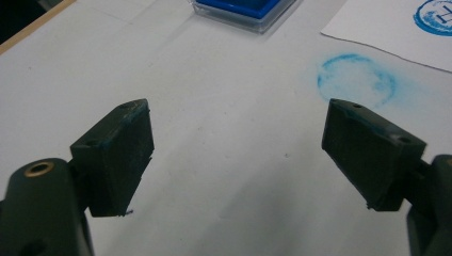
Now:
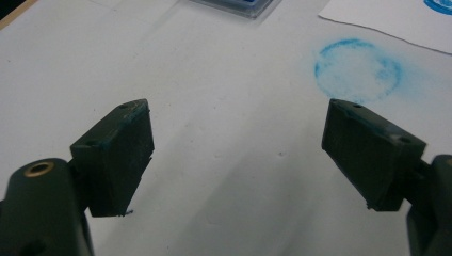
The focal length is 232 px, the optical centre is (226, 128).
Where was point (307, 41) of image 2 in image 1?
[310, 55]
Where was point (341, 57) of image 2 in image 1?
[342, 69]
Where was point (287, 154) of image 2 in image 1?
[292, 155]
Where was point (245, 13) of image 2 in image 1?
[254, 29]
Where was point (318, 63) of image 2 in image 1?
[320, 75]
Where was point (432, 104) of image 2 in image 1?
[423, 112]
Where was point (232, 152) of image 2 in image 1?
[242, 153]
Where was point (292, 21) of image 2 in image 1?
[297, 37]
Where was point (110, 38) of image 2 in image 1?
[126, 49]
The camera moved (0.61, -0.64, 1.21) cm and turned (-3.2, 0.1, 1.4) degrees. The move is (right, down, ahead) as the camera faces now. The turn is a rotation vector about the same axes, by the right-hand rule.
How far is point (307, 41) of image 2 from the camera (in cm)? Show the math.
In image 1: (310, 55)
Lens distortion: small
Without the rotation = (310, 55) rotated by (3.2, -0.1, -1.4) degrees = (309, 38)
Disparity in y = 38 − 41 = -3 px, too small to triangulate
Depth ≈ 15.7 cm
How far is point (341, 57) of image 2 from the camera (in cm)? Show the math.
In image 1: (342, 69)
Lens distortion: small
Without the rotation = (342, 69) rotated by (3.2, -0.1, -1.4) degrees = (342, 52)
Disparity in y = 52 − 57 = -5 px, too small to triangulate
Depth ≈ 14.4 cm
